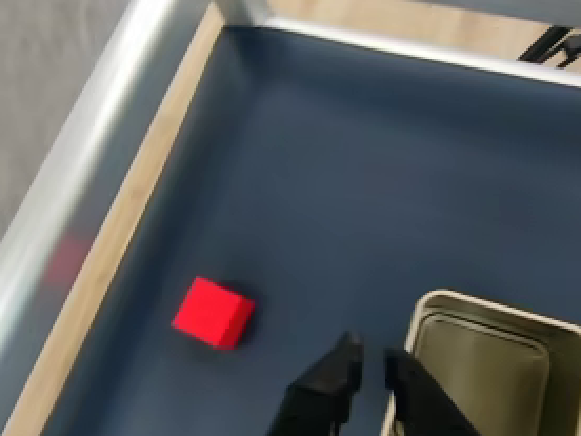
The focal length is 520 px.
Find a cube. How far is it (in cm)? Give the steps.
Location: (213, 312)
Endpoints: (183, 299), (245, 330)
Size in the image = √((245 - 183)² + (330 - 299)²) = 69 px
Real size ≈ 3.7 cm
Depth = focal length · real size / size in the image = 520 · 3.7 / 69 = 27.9 cm
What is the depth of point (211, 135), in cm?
32.6
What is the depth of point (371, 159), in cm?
31.3
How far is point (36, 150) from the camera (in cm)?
119.9
